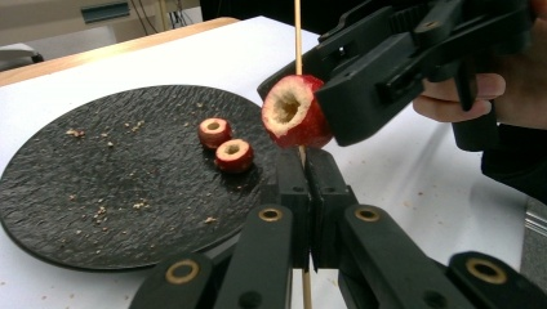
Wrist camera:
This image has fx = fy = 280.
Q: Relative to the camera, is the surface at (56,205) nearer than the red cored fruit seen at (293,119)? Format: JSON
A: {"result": false}
